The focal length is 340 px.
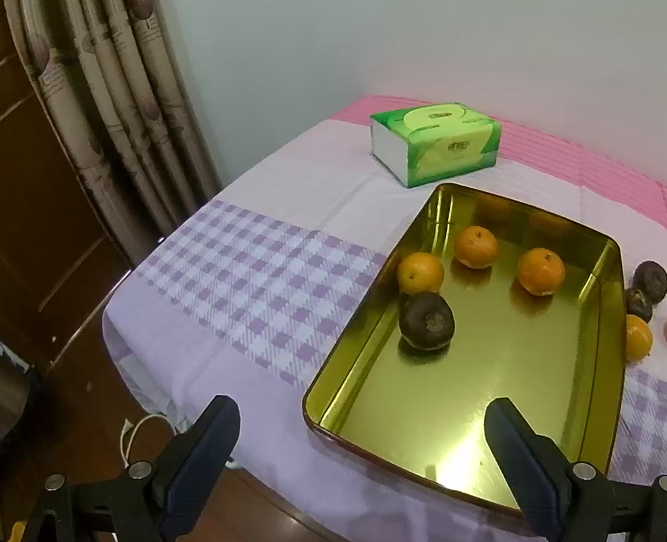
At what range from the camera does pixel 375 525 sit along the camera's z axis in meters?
0.158

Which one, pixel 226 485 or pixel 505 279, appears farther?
pixel 226 485

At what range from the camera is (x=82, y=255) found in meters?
0.939

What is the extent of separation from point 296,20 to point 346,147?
0.380 meters

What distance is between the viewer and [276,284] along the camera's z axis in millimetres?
295

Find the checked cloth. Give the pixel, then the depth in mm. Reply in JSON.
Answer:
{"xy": [250, 286], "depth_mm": 302}

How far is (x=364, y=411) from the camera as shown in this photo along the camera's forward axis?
0.209 m

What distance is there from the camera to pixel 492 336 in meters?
0.229

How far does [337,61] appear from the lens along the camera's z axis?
593 millimetres

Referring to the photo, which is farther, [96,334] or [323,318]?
[96,334]

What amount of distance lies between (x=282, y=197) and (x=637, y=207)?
463 millimetres

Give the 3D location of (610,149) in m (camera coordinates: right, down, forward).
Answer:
(0.436, -0.214, 0.384)

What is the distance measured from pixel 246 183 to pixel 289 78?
16.52 inches

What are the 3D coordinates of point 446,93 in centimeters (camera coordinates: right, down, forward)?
(19.1, -32.2, 51.8)

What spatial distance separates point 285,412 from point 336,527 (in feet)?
0.285

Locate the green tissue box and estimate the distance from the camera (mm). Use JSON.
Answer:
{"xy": [434, 140], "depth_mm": 332}

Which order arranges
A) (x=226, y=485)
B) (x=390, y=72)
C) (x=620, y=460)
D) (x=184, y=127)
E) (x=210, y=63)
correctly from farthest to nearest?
(x=184, y=127) > (x=210, y=63) > (x=226, y=485) > (x=390, y=72) > (x=620, y=460)

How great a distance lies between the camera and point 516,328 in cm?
23.0

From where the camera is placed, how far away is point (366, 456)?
0.151 metres
